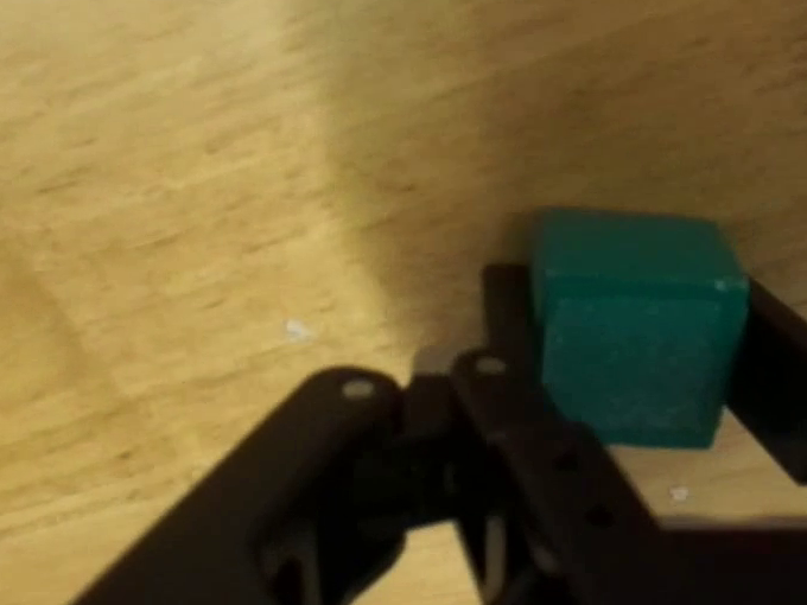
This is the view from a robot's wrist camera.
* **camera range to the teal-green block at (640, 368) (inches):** 5.5
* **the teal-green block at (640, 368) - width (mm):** 33
